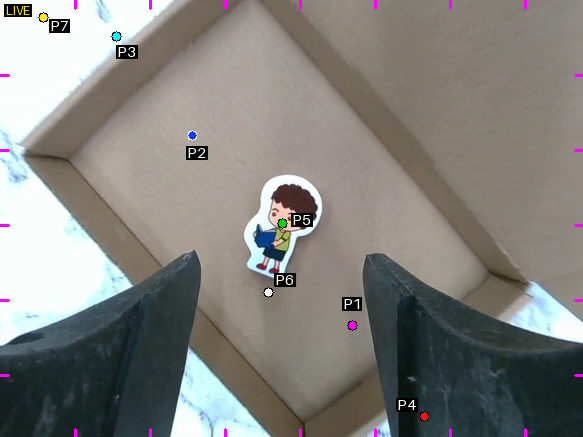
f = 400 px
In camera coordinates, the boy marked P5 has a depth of 0.19 m.
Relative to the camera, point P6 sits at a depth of 0.21 m.
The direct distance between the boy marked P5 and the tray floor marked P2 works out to 0.07 m.
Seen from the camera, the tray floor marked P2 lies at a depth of 0.20 m.
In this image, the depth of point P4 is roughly 0.08 m.
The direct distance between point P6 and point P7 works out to 0.18 m.
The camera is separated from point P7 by 0.20 m.
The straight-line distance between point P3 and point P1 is 0.19 m.
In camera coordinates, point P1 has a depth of 0.21 m.
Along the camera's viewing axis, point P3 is 0.20 m out.
